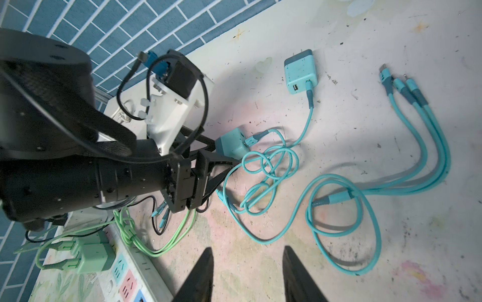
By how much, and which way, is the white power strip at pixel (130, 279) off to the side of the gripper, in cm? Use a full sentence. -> The left/right displacement of the white power strip at pixel (130, 279) relative to the tool tip is 17.8 cm left.
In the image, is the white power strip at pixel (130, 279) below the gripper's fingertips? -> Yes.
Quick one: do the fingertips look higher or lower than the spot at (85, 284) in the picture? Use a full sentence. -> The fingertips are higher in the picture.
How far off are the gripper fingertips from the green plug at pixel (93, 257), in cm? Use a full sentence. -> The gap between the jaw tips and the green plug at pixel (93, 257) is about 32.6 cm.
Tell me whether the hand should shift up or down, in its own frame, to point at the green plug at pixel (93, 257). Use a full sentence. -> In gripper coordinates, pointing straight at the green plug at pixel (93, 257) requires the gripper to move down.
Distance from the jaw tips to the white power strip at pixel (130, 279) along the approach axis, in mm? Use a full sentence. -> The approach-axis offset between the TCP and the white power strip at pixel (130, 279) is 97 mm.
